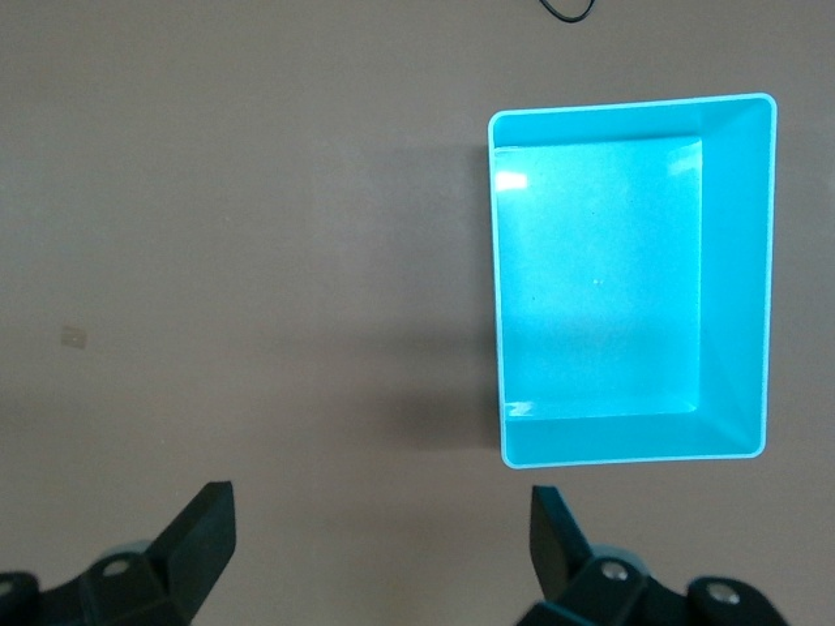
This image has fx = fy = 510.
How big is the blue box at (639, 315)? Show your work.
True size ≈ 31.9 cm
Opposite edges: (631, 103), (646, 460)
Size in pixels = √((646 − 631)² + (460 − 103)²) = 357 px
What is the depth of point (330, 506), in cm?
58.5
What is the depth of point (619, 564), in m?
0.10
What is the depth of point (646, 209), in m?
0.53
